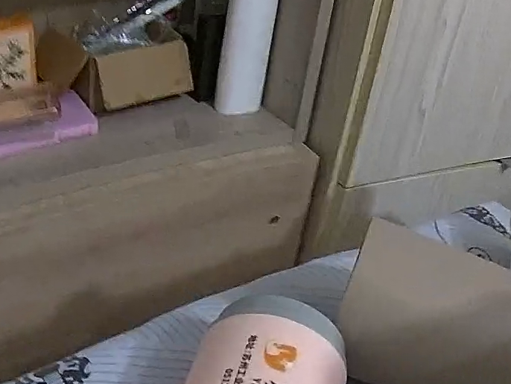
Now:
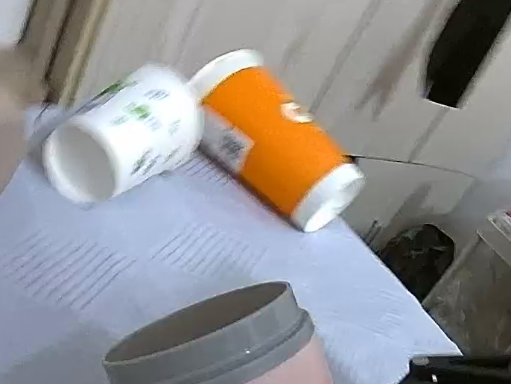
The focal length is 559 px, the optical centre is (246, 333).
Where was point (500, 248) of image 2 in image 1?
out of view
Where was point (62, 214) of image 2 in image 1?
out of view
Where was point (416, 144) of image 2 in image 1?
out of view
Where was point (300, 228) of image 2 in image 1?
out of view
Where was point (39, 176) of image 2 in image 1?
hidden
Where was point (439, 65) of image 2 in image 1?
out of view
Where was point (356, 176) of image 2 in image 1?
out of view
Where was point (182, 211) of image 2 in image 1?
out of view
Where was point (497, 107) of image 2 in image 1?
out of view
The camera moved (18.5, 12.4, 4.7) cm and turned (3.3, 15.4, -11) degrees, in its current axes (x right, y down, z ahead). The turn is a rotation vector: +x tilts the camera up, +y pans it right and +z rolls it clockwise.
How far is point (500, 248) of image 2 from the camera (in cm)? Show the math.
Same point in image 1: out of view, so can't triangulate
Estimated depth ~ 100.6 cm
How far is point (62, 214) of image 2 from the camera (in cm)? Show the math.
Same point in image 1: out of view, so can't triangulate
Estimated depth ~ 29.3 cm
